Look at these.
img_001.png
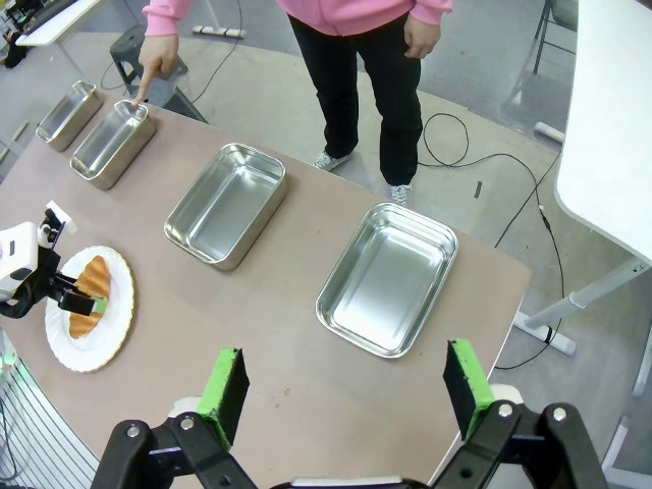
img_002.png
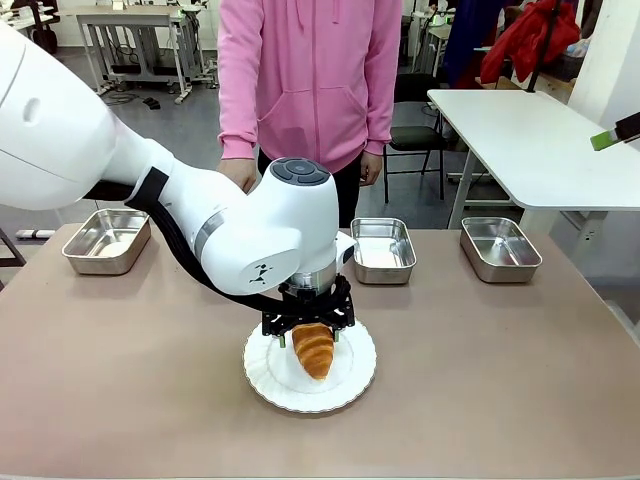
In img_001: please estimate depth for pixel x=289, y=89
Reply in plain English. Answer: Approximately 191.6 centimetres.
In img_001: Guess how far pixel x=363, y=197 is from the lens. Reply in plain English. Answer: Looks like 55.0 centimetres.
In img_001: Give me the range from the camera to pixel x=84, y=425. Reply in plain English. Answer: Somewhere near 46.7 centimetres.
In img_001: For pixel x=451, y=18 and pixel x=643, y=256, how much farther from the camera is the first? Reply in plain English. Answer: 154.7 centimetres.
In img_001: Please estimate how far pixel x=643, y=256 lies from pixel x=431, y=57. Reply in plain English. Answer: 181.7 centimetres or so.
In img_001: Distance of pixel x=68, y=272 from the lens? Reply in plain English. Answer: The camera is 56.3 centimetres from pixel x=68, y=272.
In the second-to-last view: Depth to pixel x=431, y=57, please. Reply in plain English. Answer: It's 187.6 centimetres away.
